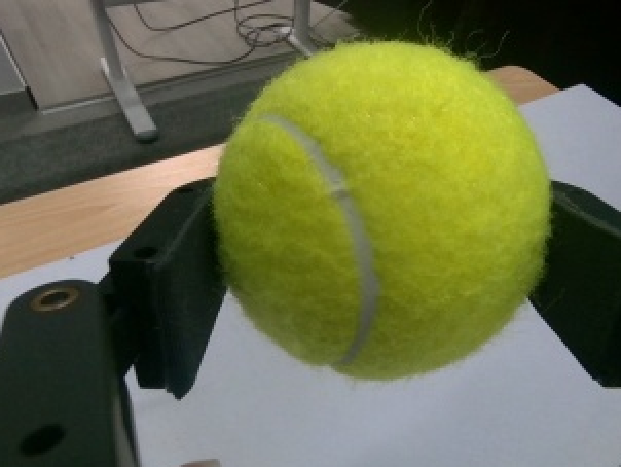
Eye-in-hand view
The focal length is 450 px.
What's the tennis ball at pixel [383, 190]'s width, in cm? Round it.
7 cm
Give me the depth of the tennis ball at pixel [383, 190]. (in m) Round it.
0.08 m
